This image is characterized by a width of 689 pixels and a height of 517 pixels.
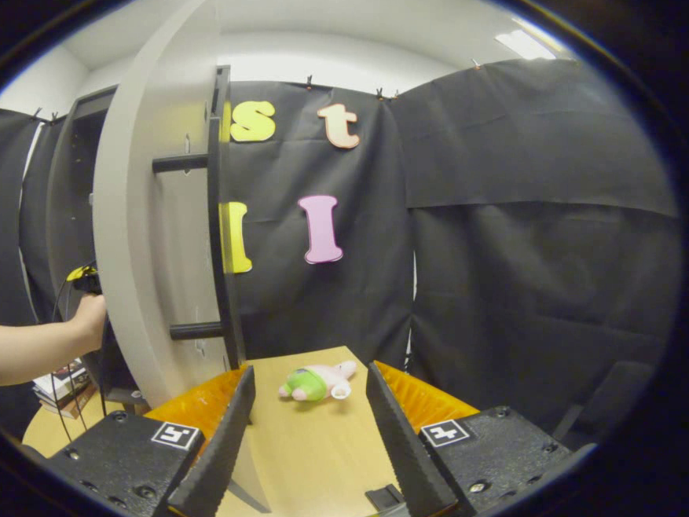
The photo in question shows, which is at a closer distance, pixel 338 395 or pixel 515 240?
pixel 338 395

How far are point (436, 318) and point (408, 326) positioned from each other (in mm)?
159

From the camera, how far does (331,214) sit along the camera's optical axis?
96.8cm

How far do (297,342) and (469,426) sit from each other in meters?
0.935

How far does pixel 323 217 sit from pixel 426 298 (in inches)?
22.86

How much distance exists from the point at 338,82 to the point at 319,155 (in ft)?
1.765

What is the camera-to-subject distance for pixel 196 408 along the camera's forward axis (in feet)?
0.260

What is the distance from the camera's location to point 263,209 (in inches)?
34.65

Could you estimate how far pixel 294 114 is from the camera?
36.47 inches

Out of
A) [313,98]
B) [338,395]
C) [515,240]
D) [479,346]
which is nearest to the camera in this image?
[338,395]

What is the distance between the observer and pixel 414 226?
106.6cm

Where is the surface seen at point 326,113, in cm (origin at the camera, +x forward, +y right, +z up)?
(97.1, -5.2, 75.1)

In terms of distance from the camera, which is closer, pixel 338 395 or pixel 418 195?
pixel 338 395

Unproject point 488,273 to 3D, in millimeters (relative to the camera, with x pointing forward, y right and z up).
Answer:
(815, 533, -55)

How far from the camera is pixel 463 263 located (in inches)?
35.24

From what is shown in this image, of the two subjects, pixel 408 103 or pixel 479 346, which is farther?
pixel 408 103

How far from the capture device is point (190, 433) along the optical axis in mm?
55

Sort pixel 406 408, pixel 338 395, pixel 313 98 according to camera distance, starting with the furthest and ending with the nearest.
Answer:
pixel 313 98 → pixel 338 395 → pixel 406 408

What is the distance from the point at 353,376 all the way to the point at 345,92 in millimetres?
1374

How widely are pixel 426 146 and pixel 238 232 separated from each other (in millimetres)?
872

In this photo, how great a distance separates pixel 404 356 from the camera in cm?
113.5

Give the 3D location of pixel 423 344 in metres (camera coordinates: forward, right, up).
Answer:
(1.053, 0.372, -0.435)

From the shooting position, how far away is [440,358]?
0.975 m
